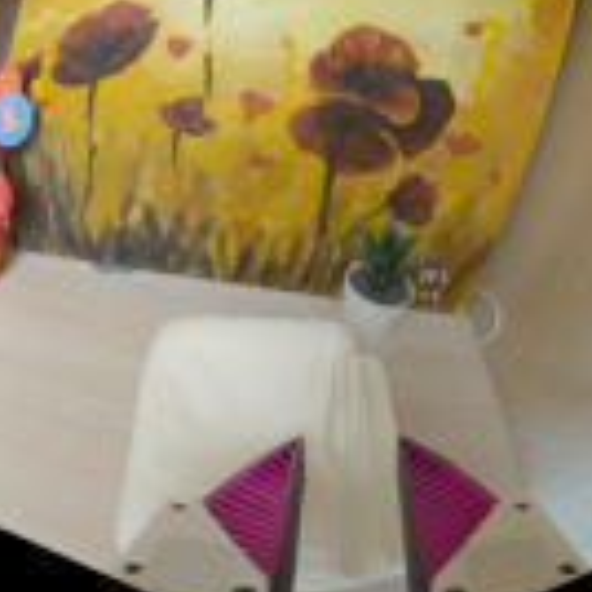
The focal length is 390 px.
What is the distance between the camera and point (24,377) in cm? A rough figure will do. 25
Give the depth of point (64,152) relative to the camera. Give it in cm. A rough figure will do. 28
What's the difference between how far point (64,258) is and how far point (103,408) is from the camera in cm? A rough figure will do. 9
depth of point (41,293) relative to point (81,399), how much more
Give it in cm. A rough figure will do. 6
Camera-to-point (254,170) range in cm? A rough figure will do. 29
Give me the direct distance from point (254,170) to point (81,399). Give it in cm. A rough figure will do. 22
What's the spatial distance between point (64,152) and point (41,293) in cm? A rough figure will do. 13
